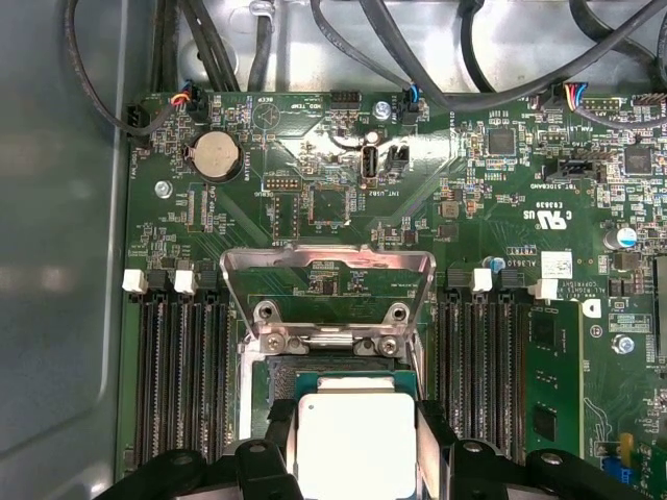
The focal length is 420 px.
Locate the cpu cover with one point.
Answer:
(327, 254)

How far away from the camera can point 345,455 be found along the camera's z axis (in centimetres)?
14.0

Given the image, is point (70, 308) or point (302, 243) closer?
point (70, 308)

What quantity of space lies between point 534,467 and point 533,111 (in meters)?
0.144

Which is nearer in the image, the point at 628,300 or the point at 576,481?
the point at 576,481

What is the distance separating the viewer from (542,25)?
0.195 meters

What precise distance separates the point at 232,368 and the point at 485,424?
0.106 metres

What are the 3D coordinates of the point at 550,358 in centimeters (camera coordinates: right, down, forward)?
(8.0, 3.8, 15.0)

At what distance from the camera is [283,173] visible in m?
0.179

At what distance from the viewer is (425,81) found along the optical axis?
0.152 m

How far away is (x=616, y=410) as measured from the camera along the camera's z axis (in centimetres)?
16.8

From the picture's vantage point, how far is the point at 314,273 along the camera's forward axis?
0.175 metres

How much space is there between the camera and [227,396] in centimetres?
17.2

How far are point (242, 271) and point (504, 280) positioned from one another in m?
0.105

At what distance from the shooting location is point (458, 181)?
177 mm

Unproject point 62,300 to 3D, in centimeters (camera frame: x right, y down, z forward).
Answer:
(-9.4, 1.6, 14.2)

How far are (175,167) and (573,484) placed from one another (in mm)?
175

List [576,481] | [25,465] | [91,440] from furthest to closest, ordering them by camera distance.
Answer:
[91,440] > [25,465] > [576,481]
